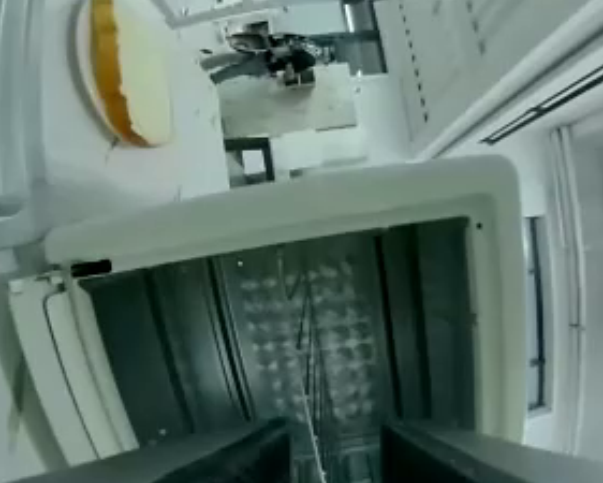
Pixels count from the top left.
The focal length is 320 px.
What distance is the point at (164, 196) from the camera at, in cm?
34.8 centimetres
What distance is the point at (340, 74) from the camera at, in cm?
398.8 centimetres
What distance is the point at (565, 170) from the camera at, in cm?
386.2 centimetres
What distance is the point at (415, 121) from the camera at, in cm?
427.7 centimetres
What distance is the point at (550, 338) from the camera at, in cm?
411.5 centimetres
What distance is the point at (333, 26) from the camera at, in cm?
423.7 centimetres
